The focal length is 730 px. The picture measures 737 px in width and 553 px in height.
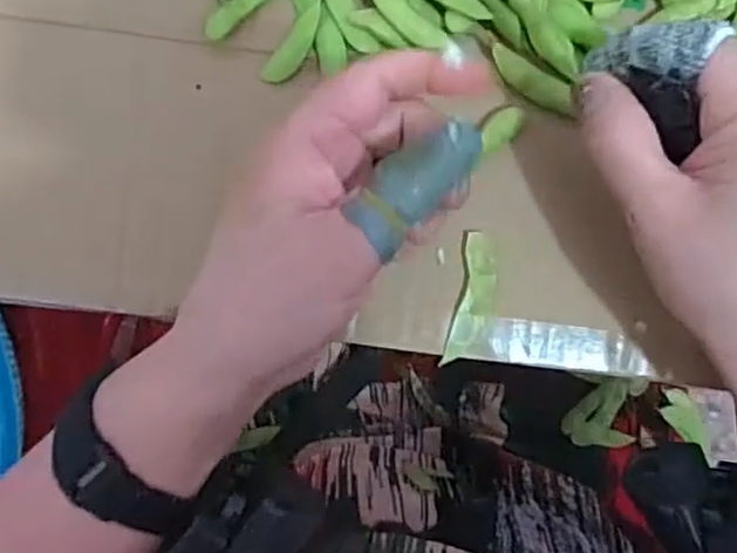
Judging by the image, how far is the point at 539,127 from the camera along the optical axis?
0.30m

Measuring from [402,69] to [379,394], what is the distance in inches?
13.69

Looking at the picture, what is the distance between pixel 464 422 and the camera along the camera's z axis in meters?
0.55

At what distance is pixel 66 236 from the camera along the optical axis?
0.996 feet

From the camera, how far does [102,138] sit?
0.30 meters

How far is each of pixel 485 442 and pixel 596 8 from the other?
1.051 ft

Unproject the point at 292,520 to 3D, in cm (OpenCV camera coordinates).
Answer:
(-4.0, 12.6, 38.7)

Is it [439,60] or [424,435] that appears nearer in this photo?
[439,60]

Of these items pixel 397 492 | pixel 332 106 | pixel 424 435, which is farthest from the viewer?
pixel 424 435

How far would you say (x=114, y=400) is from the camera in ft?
0.86

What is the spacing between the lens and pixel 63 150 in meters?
0.30

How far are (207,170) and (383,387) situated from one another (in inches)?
11.73

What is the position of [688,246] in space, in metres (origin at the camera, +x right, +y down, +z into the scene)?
(0.102, -0.010, 0.235)

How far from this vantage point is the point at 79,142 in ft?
0.99

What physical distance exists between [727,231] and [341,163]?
12.5 cm

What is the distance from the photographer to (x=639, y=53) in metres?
0.25

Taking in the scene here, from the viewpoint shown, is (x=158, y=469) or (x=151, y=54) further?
(x=151, y=54)

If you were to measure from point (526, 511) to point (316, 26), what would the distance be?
30.2 centimetres

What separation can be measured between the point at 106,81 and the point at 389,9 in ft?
0.40

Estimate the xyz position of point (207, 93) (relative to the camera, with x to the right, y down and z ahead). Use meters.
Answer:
(-0.068, -0.078, 0.306)

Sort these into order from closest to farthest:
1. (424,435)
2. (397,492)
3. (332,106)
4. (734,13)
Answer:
(332,106) → (734,13) → (397,492) → (424,435)

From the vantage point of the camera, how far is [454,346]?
0.30m

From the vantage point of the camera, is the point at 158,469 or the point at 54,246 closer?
the point at 158,469
